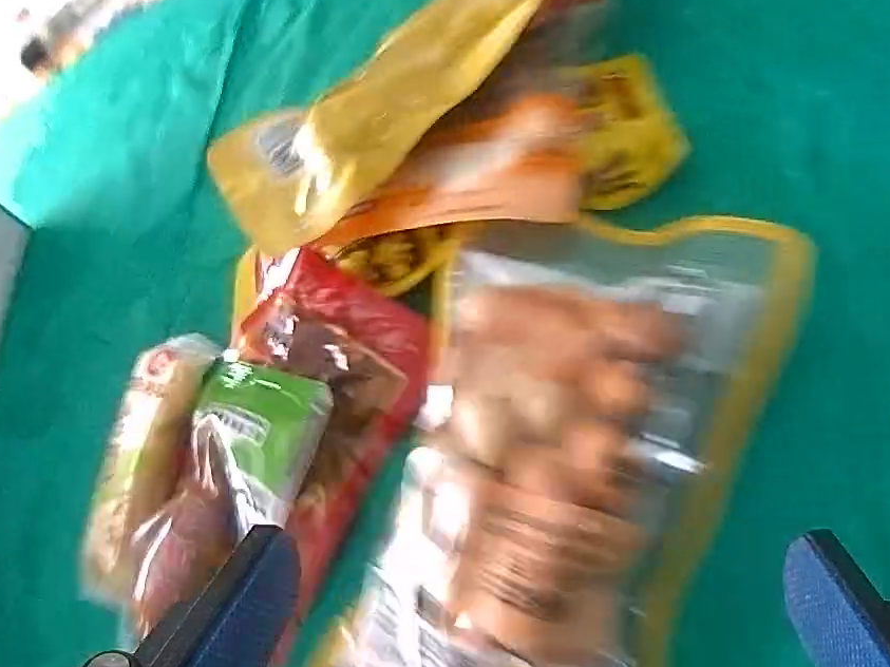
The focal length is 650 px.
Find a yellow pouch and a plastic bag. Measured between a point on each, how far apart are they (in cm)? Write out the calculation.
Yellow pouch: pixel (289, 180), depth ≈ 18.3 cm
Plastic bag: pixel (606, 366), depth ≈ 14.3 cm
Gap in the image plane ≈ 10.6 cm
Depth gap = 18.3 - 14.3 = 4.0 cm
Distance = √(gap in the image plane² + depth gap²) = √(10.6² + 4.0²) = 11.3 cm
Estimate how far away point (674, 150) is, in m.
0.188
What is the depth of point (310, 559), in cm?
16.5
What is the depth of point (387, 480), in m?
0.175
